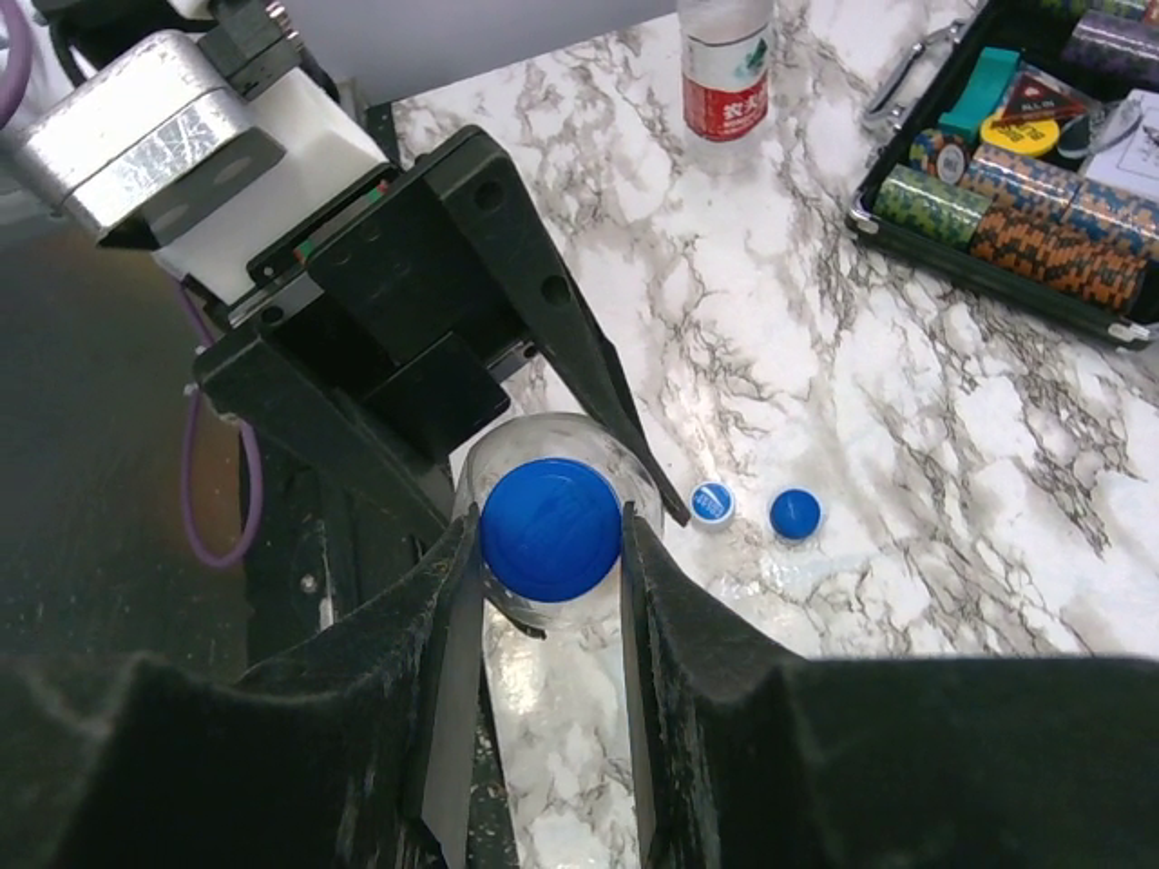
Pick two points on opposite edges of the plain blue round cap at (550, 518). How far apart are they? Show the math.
Physical size: about 2.9 cm
Edges: (550, 458), (550, 601)
Size in the image = 601 - 458 = 143 px
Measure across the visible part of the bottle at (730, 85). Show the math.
Physical size: about 5.8 cm
Edges: (683, 85), (768, 85)
Size in the image = 768 - 683 = 85 px
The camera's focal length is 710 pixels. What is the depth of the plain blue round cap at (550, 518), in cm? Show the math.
Distance from the camera = focal length * physical size / size in the image = 710 * 2.9 / 143 = 14.4 cm
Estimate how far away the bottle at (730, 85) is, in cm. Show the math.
Distance from the camera = focal length * physical size / size in the image = 710 * 5.8 / 85 = 48.4 cm
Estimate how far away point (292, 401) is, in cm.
19.0
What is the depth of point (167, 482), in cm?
54.0
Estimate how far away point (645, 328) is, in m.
0.52
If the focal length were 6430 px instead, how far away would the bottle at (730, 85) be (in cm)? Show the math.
Distance from the camera = focal length * physical size / size in the image = 6430 * 5.8 / 85 = 438.8 cm
